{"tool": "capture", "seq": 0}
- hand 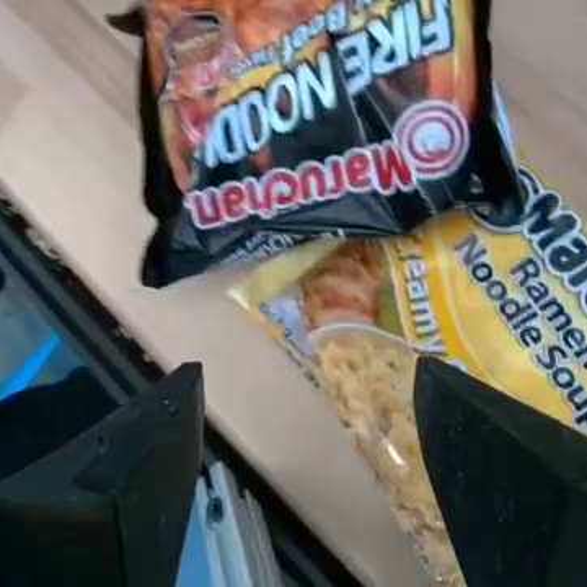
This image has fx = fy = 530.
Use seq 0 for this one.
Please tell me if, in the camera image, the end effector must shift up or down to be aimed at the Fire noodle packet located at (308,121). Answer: Up, in the camera frame.
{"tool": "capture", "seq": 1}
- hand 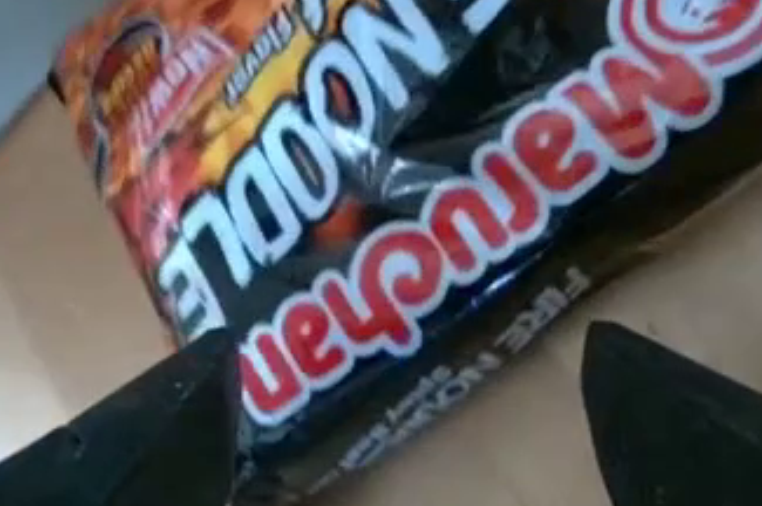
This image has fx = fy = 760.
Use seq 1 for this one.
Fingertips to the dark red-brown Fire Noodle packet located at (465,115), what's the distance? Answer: Estimated at 0.035 metres.
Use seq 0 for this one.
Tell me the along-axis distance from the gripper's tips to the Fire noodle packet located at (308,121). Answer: Approx. 0.077 metres.
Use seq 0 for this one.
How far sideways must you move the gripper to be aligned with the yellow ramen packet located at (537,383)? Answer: Best guess: 0.068 metres right.
